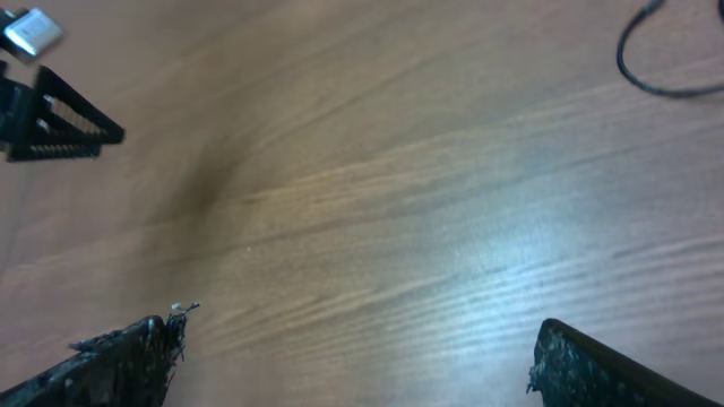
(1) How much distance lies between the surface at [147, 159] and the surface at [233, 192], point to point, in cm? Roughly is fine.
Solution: The real-world distance between the surface at [147, 159] and the surface at [233, 192] is approximately 26 cm.
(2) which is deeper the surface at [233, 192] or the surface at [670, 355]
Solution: Between the surface at [233, 192] and the surface at [670, 355], the object deeper in the scene is the surface at [233, 192].
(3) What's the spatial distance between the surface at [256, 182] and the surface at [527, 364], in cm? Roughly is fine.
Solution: Measured in 3D, the distance from the surface at [256, 182] to the surface at [527, 364] is 41 cm.
